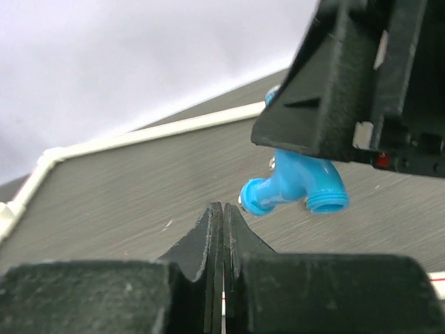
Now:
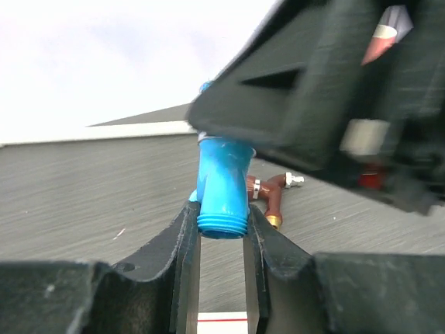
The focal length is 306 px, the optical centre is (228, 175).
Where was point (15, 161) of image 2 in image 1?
[76, 172]
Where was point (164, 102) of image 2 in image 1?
[199, 98]
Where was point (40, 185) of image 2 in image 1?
[98, 189]
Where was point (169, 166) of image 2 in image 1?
[208, 157]
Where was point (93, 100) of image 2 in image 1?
[134, 106]
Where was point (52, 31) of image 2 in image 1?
[89, 50]
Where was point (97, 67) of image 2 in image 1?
[133, 75]
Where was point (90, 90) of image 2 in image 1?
[130, 98]
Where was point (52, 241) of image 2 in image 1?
[111, 237]
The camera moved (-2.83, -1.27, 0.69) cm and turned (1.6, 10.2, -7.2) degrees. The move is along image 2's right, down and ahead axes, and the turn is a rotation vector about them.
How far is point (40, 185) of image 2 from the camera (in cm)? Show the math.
In image 1: (98, 189)
Lens distortion: small
With the camera's turn undone = (98, 189) rotated by (-1.6, -10.2, 7.2) degrees = (26, 178)
Shift in x = 26 - 40 = -14 px
Pixels from centre = 26 - 228 = -202 px
Depth = (focal length * move right - pixels from centre * move ahead) / shift = (306 * (-2.83) - (-202) * 0.69) / (-14) = (-865.98 - (-139.38)) / (-14) = -726.6 / (-14) = 51.9 cm
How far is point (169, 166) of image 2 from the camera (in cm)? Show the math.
In image 1: (208, 157)
Lens distortion: small
With the camera's turn undone = (208, 157) rotated by (-1.6, -10.2, 7.2) degrees = (154, 159)
Shift in x = 154 - 169 = -15 px
Pixels from centre = 154 - 228 = -74 px
Depth = (focal length * move right - pixels from centre * move ahead) / shift = (306 * (-2.83) - (-74) * 0.69) / (-15) = (-865.98 - (-51.06)) / (-15) = -814.92 / (-15) = 54.3 cm
